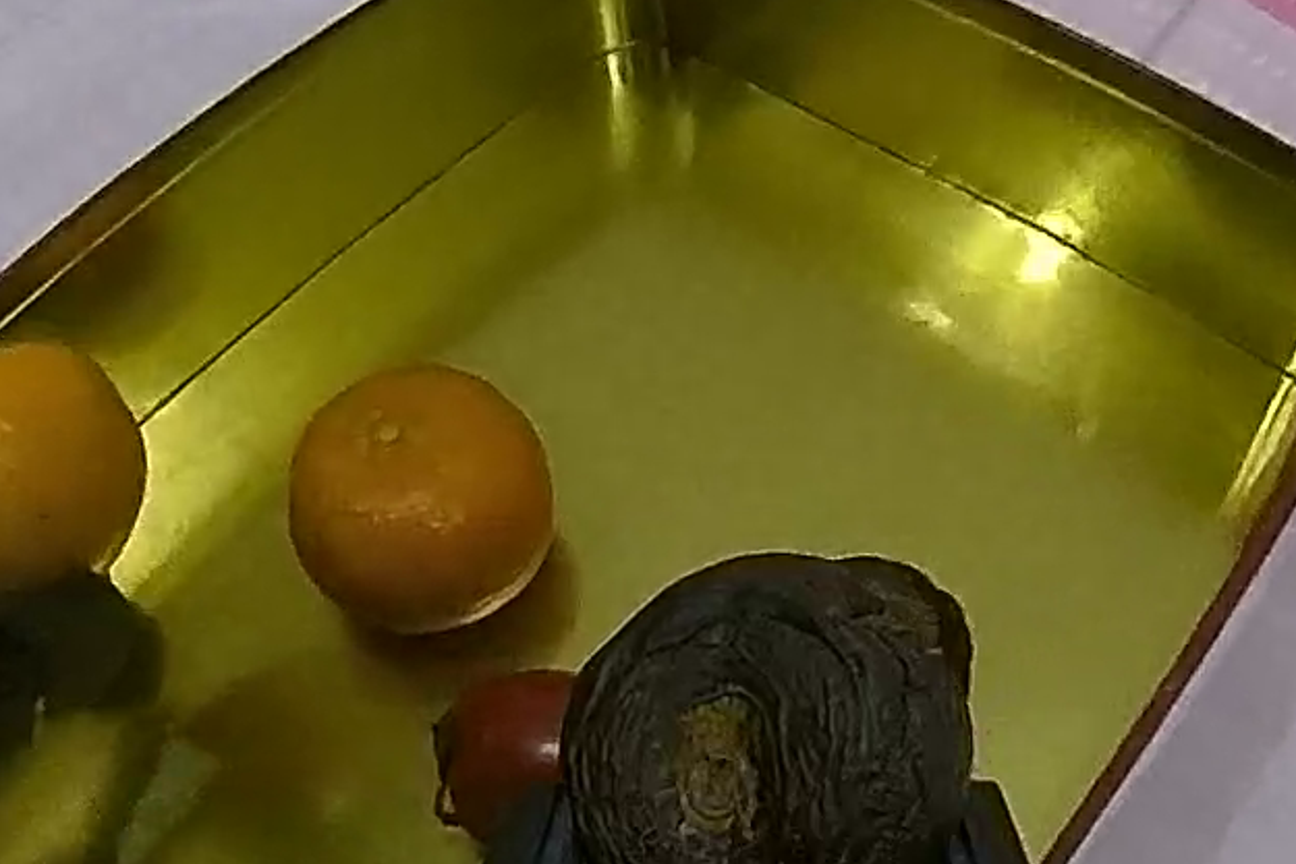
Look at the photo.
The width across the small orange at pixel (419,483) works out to 4.0 cm.
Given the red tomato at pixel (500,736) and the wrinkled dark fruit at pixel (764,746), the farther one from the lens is the red tomato.
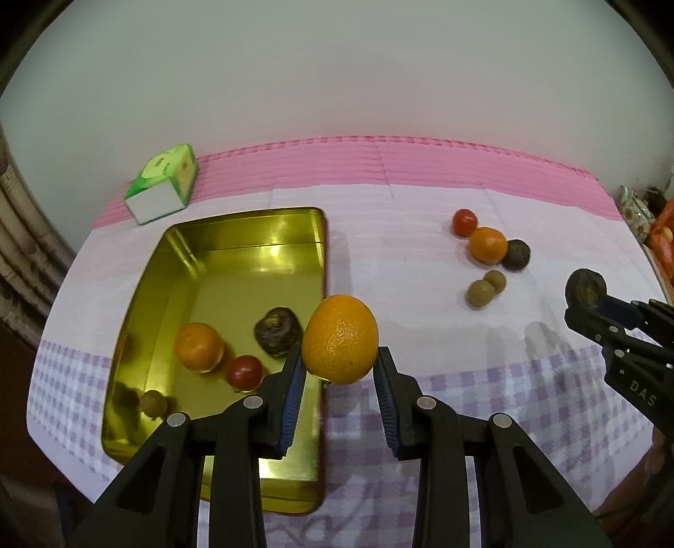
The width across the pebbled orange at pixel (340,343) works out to 3.1 cm.
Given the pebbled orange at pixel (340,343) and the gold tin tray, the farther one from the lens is the gold tin tray.
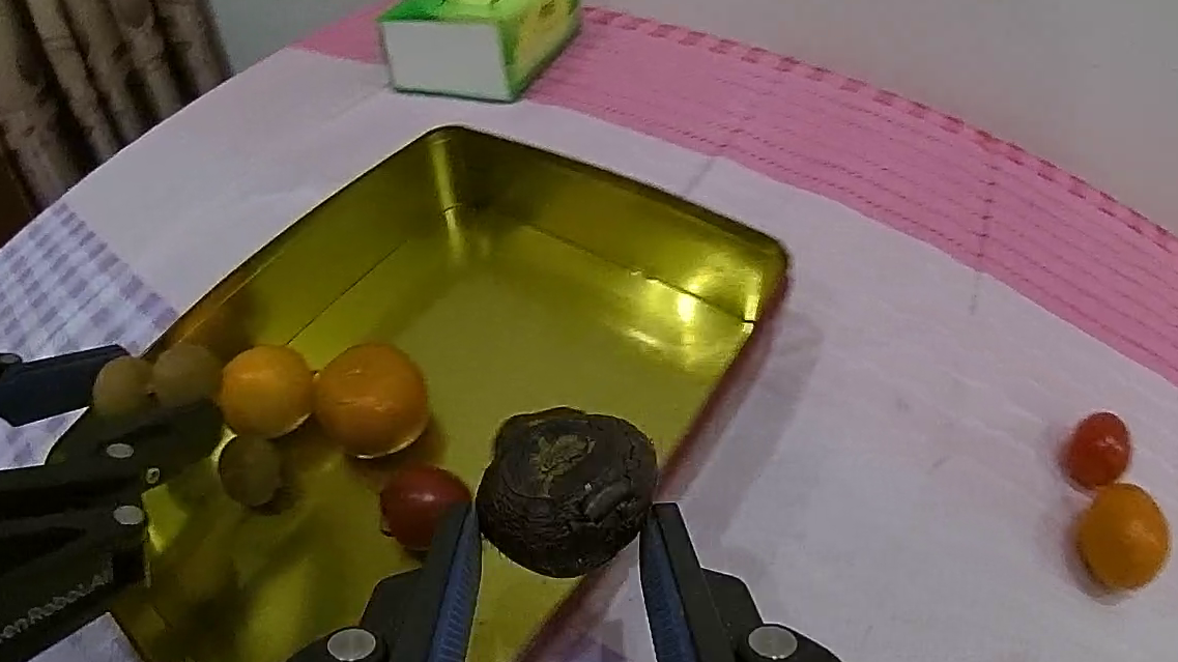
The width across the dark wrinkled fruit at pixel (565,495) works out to 3.0 cm.
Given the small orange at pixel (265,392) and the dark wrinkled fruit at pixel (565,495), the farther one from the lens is the small orange.
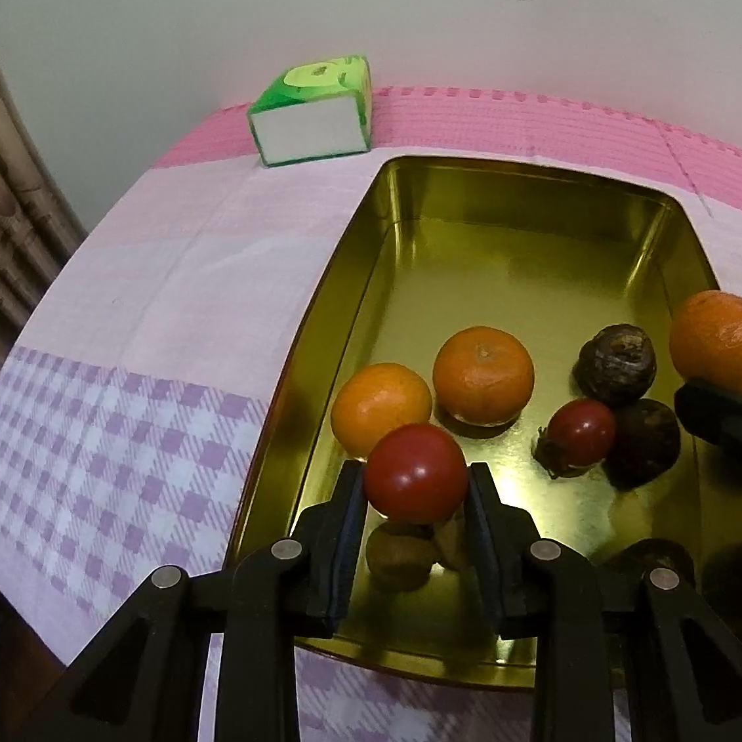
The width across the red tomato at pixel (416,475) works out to 2.9 cm.
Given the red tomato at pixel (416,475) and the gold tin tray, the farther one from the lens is the gold tin tray.
